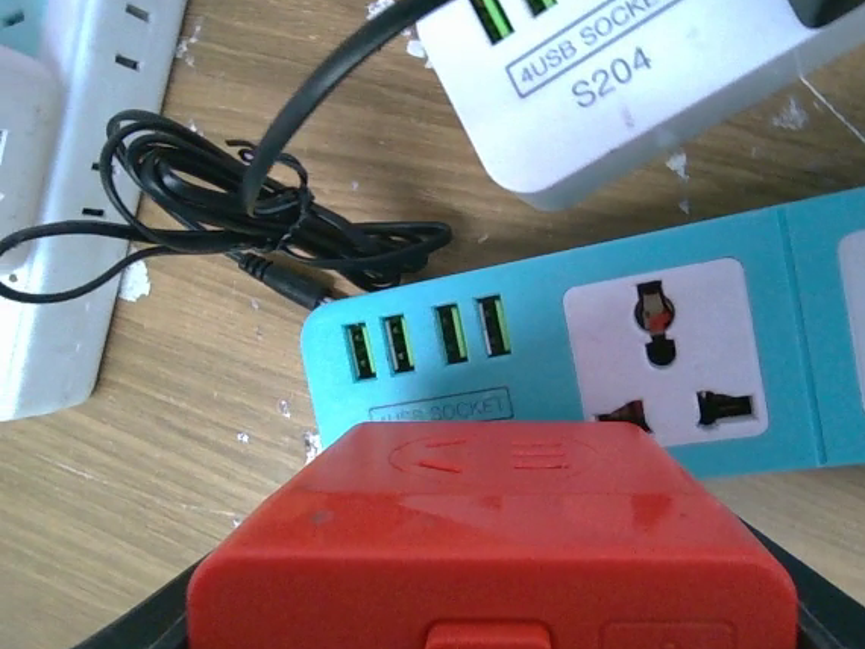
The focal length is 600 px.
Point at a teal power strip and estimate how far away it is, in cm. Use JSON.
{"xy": [777, 338], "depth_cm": 10.8}
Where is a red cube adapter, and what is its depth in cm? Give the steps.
Pixel: (501, 558)
Edges: (205, 560), (773, 560)
Size in the image = 773 − 205 = 568 px
Actual size ≈ 5.5 cm
Distance from the camera = focal length × actual size / size in the image = 600 × 5.5 / 568 = 5.8 cm
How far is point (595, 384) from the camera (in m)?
0.117
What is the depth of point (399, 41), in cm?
15.2
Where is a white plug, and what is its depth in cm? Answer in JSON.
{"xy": [28, 85], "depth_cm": 13.8}
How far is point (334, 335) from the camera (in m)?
0.132
